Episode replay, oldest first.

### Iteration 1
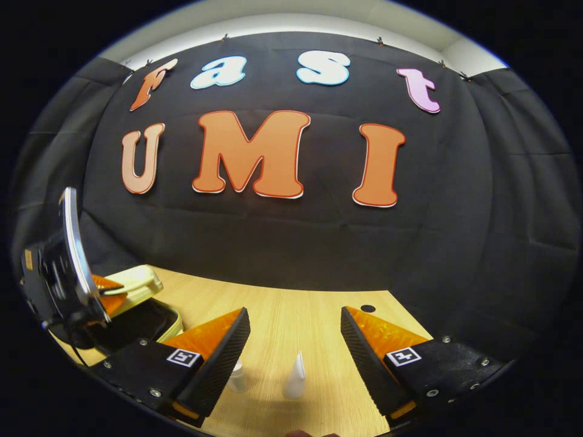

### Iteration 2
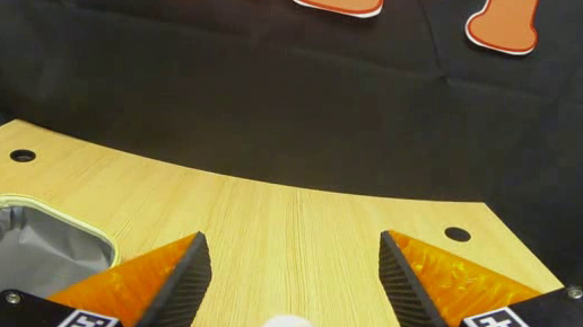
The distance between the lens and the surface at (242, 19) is 50.8 cm.
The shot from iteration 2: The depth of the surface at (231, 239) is 55.1 cm.
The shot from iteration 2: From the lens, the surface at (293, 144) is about 65.1 cm away.
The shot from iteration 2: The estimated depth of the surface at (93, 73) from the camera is 57.8 cm.
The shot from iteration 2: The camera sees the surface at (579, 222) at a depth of 74.3 cm.
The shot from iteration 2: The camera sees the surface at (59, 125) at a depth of 65.7 cm.
